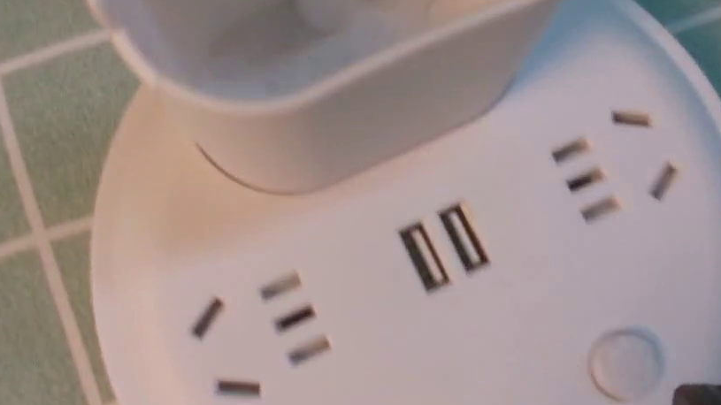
Q1. distance camera the spot at pixel (341, 148)
Report lengths in centimeters. Answer in JSON.
A1. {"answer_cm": 13.5}

Q2. What's the distance from my viewpoint to the plain button @ (628, 366)? Report lengths in centimeters. Answer in JSON.
A2. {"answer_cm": 14.8}

Q3. Need depth of the spot at pixel (500, 319) from the camera. Report lengths in centimeters. Answer in JSON.
A3. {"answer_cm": 14.9}

Q4. Are the camera and the spot at pixel (92, 122) separated by more than 8.3 cm? Answer in JSON.
A4. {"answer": true}

Q5. What distance is the spot at pixel (254, 121) from the camera at? Report lengths in centimeters. Answer in JSON.
A5. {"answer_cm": 11.3}

Q6. Give the 3D distance separating the spot at pixel (539, 248) and the plain button @ (628, 366). Report lengths in centimeters. Answer in JSON.
A6. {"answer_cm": 2.8}

Q7. What's the z-distance of the spot at pixel (324, 379) from the camera? Report lengths in centimeters. Answer in JSON.
A7. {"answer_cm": 14.7}

Q8. Distance of the spot at pixel (414, 351) from the lens? Report lengths in centimeters. Answer in JSON.
A8. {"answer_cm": 14.8}

